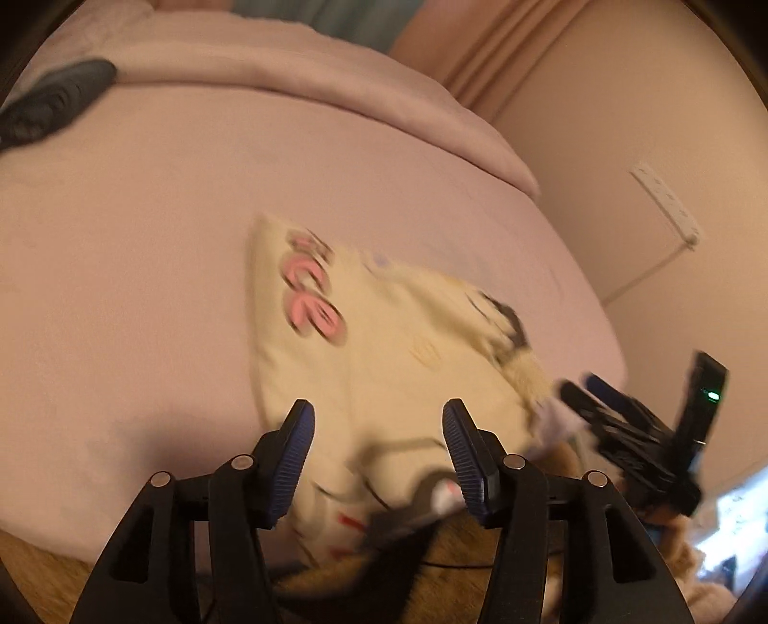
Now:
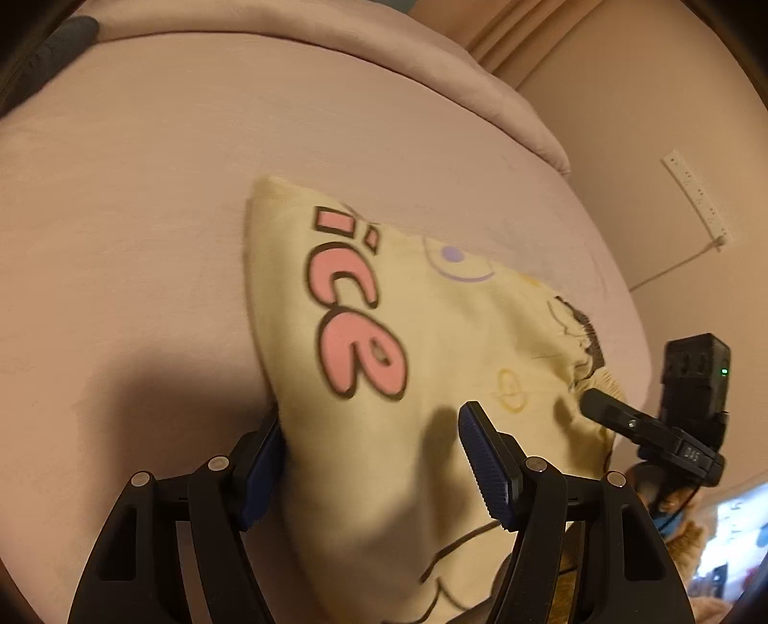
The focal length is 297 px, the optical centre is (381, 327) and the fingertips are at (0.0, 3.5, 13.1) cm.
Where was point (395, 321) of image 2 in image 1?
[343, 317]
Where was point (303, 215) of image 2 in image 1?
[280, 240]
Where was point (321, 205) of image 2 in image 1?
[291, 231]
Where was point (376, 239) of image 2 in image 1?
[330, 255]
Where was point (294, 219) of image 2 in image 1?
[275, 243]
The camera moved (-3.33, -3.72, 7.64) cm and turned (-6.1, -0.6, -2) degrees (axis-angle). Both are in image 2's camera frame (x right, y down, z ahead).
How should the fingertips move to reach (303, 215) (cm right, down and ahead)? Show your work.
Match in image 1: (280, 240)
Lens distortion: too large to triangulate
Estimated depth ≈ 11.8 cm
Right of the camera ≈ -3.4 cm
Down from the camera ≈ -4.8 cm
Offset = (right, down, depth) - fingertips = (-3.4, -4.8, 11.8) - (0.0, 3.5, 13.1) = (-3.4, -8.3, -1.3) cm
Between the fingers? no
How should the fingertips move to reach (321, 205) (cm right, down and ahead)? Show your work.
Match in image 1: (291, 231)
Lens distortion: too large to triangulate
Estimated depth ≈ 12.5 cm
Right of the camera ≈ -2.7 cm
Down from the camera ≈ -5.5 cm
Offset = (right, down, depth) - fingertips = (-2.7, -5.5, 12.5) - (0.0, 3.5, 13.1) = (-2.7, -9.0, -0.6) cm
Between the fingers? no
